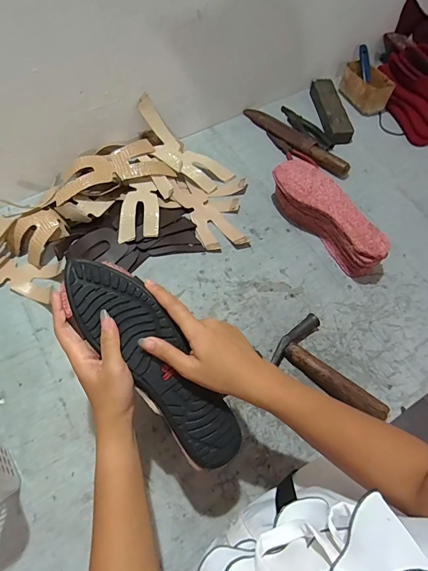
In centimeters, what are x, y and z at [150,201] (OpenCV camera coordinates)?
(-11.8, -15.5, 66.8)

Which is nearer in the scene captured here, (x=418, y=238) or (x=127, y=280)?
(x=127, y=280)

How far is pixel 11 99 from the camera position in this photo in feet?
1.873

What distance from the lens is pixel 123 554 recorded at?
1.009 ft

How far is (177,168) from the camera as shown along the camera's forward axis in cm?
72.9

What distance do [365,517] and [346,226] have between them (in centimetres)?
48.1

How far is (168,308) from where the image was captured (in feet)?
1.192

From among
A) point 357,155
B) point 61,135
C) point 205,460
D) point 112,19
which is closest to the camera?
point 205,460

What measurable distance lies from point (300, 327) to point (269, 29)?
2.176ft

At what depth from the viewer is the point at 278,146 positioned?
821mm

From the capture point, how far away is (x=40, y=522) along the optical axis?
17.99 inches

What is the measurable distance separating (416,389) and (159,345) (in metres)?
0.439

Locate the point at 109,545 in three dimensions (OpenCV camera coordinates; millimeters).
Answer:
(-89, 222, 309)

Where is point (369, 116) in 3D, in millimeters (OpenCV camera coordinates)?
(376, -406, 872)

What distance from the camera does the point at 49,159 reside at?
68.4cm

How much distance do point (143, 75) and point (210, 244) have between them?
0.330 metres

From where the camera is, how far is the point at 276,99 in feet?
3.056

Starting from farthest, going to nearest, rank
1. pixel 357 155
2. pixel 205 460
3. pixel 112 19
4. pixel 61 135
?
pixel 357 155 > pixel 61 135 > pixel 112 19 > pixel 205 460

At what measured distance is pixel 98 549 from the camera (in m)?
0.308

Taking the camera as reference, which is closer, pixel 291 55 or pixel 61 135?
pixel 61 135

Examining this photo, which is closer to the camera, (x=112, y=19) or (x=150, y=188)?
(x=112, y=19)

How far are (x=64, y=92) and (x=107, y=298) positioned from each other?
430 mm

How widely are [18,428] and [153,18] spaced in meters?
0.672
